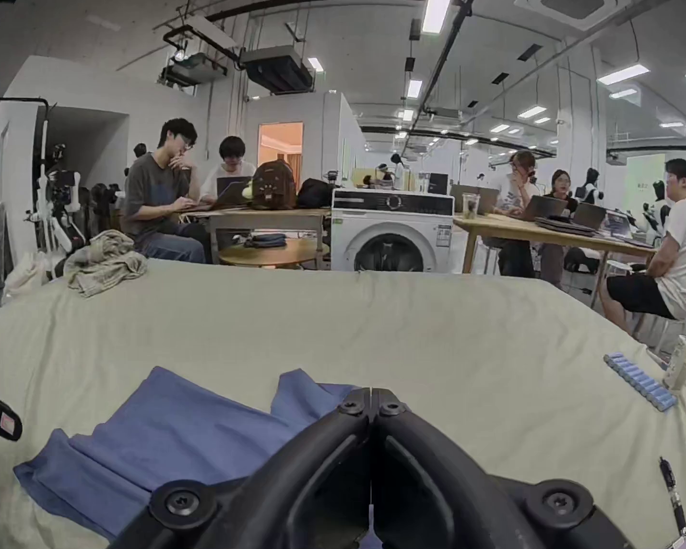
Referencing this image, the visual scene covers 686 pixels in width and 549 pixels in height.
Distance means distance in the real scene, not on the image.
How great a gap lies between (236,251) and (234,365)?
1.510m

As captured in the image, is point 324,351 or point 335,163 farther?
point 335,163

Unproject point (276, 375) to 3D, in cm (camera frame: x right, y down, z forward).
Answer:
(-10.8, 15.8, 40.7)

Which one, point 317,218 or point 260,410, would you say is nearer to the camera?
point 260,410

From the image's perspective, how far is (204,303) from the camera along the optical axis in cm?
64.7

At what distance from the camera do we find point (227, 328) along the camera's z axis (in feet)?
1.759

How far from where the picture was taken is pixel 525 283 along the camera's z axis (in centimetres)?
84.1

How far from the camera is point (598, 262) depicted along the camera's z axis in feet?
8.905

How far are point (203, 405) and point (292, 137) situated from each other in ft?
21.664

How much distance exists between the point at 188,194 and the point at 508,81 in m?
8.851

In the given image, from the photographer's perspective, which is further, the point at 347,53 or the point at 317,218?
the point at 347,53

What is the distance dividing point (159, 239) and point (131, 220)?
0.724 feet

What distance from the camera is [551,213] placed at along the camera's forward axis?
1.346m

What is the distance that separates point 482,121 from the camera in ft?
21.929

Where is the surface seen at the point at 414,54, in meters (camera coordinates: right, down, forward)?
(1.763, -5.914, 5.595)

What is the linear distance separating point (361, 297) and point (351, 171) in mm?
6815

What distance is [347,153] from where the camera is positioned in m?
6.506

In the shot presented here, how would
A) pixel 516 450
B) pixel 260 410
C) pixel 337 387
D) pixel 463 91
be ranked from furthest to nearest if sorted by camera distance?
pixel 463 91 → pixel 337 387 → pixel 260 410 → pixel 516 450

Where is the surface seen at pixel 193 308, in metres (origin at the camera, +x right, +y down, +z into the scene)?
(-0.375, 0.085, 0.618)

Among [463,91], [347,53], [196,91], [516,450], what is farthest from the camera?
[463,91]

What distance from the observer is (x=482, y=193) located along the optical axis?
57.26 inches

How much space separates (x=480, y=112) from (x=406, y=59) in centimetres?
278.6

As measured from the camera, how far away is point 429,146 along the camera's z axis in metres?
7.174
